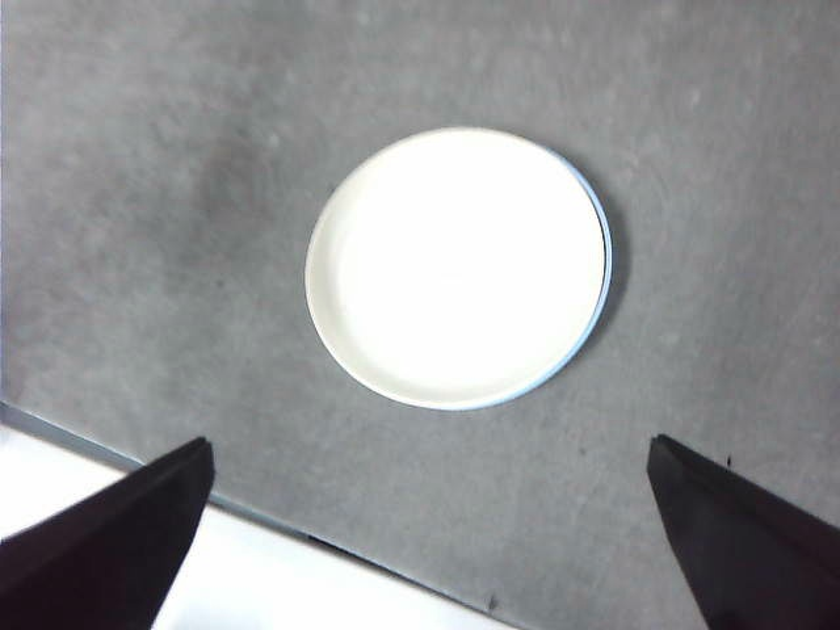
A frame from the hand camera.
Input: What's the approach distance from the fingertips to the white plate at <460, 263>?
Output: 30.8 centimeters
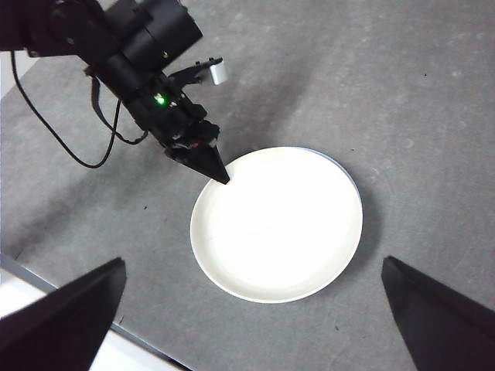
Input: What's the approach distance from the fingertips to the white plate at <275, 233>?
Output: 29.4 centimeters
